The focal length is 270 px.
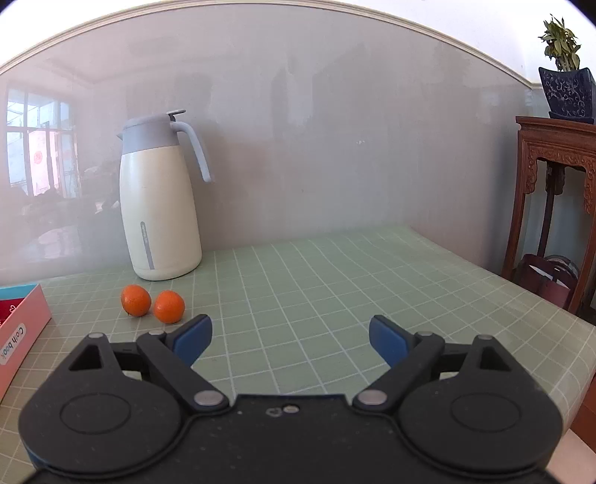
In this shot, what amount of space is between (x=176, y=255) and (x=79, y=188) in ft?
0.932

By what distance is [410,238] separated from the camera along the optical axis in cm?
54.5

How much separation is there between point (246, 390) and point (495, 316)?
0.293 meters

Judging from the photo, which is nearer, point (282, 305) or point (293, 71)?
point (282, 305)

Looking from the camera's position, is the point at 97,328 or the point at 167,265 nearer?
the point at 97,328

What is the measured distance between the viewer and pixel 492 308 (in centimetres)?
28.0

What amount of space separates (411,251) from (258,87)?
0.426 m

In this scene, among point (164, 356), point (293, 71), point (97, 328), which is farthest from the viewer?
point (293, 71)

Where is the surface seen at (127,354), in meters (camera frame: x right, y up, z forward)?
(-0.055, -0.034, 0.076)

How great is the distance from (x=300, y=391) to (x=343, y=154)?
486 millimetres

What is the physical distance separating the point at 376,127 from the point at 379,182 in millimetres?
128

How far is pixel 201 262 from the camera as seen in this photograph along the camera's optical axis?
18.68 inches

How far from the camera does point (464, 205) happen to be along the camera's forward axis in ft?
2.285

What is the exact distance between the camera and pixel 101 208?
1.503 feet

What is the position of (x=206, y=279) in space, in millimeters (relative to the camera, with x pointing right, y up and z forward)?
(-133, -40, 416)

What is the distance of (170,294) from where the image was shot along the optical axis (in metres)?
0.305

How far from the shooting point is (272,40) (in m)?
0.439

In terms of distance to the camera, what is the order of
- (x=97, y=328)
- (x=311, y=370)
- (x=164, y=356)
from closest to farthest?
(x=164, y=356) < (x=311, y=370) < (x=97, y=328)

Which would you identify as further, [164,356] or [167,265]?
[167,265]

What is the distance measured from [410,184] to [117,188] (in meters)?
0.656

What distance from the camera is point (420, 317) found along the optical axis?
0.291 meters

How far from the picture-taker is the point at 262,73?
1.512 feet

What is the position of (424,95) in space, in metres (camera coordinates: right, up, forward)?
(0.333, 0.399, 0.559)
